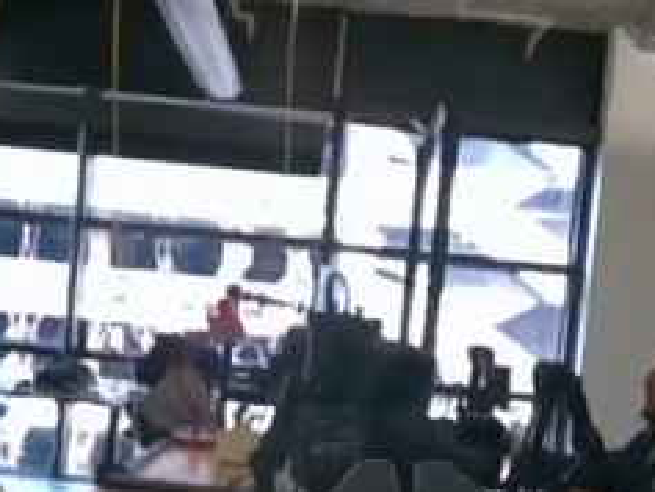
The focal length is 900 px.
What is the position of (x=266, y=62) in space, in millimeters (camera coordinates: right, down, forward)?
(-289, -853, 4351)

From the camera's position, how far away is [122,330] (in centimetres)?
417.4

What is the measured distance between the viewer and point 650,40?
417.5 centimetres

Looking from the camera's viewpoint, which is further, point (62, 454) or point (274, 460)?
point (62, 454)

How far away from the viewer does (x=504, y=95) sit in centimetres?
433.2

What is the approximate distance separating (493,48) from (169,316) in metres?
1.979

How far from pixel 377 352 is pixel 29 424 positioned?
3.582 m

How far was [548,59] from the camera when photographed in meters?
4.351

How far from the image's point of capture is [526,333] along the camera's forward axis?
13.692 feet

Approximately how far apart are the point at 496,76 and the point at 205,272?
1651mm

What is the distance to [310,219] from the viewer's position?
13.972ft

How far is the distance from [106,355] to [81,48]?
1443 mm

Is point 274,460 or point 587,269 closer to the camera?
point 274,460

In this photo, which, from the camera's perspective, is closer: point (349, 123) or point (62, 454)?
point (62, 454)

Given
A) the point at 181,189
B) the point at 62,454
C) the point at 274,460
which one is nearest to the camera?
the point at 274,460

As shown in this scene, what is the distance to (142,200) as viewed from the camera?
4.268m

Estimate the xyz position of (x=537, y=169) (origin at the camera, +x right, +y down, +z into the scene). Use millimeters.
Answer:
(979, -345, 4253)

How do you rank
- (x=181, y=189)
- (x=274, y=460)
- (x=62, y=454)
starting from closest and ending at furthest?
(x=274, y=460) < (x=62, y=454) < (x=181, y=189)

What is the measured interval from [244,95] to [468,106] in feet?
3.465

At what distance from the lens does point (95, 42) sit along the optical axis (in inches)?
170.22

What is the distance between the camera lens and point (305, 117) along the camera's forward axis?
14.152 feet

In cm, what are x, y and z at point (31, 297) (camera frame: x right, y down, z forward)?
(-139.2, 24.6, 420.5)

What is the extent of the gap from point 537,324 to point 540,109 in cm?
101.7
